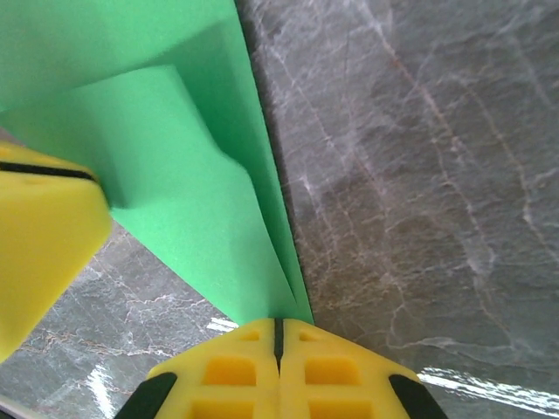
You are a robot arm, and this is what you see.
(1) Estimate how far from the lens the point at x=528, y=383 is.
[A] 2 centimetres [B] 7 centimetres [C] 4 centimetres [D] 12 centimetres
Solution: B
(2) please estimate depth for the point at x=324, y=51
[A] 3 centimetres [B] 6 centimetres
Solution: B
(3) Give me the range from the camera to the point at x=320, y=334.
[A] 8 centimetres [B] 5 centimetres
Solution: A
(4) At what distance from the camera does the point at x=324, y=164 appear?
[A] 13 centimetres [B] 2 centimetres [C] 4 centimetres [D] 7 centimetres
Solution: D
